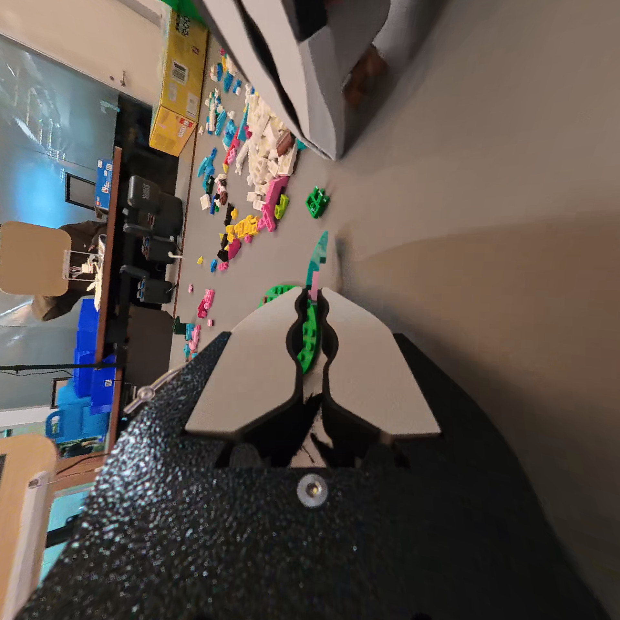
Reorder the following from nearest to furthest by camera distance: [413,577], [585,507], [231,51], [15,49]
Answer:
[413,577] → [585,507] → [231,51] → [15,49]

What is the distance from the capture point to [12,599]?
0.319 metres

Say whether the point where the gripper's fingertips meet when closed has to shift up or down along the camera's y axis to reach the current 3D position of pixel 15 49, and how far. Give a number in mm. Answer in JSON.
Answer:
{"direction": "up", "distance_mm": 2531}

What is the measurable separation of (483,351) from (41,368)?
5.900 ft

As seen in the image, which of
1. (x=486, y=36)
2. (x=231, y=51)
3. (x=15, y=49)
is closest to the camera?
(x=486, y=36)

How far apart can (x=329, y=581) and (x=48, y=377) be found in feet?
13.912

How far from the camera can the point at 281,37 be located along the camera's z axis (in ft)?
0.337

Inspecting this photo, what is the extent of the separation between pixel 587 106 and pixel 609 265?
0.045m

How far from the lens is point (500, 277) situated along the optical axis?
8.4 cm

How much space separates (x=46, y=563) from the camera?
4.615ft

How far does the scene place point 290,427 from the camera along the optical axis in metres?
0.073

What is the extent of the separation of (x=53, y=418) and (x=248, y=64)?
2.328m

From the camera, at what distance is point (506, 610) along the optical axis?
3.7 centimetres

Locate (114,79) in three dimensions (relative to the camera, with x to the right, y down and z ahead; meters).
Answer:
(-2.227, -2.616, 2.958)

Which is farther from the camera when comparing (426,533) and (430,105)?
(430,105)

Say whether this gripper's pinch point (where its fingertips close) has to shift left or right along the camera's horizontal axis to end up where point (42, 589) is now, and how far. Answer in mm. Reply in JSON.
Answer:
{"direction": "left", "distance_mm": 43}

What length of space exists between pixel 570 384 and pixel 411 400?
4.2 centimetres

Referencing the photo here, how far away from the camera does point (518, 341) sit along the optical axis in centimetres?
7.9

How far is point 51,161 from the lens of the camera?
2805 millimetres

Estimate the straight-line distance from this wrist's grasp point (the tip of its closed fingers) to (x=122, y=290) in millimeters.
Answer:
1713

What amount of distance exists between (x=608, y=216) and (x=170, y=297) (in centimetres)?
60.2

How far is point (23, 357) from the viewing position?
2890 mm

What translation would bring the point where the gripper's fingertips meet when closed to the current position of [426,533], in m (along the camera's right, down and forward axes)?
(0.019, 0.048, -0.099)

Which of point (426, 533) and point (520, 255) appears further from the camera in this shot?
point (520, 255)

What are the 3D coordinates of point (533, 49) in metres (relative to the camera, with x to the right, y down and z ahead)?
(0.070, -0.082, 0.082)

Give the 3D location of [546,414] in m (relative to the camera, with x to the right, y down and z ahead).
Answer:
(0.066, 0.029, 0.072)

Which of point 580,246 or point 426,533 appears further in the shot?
point 580,246
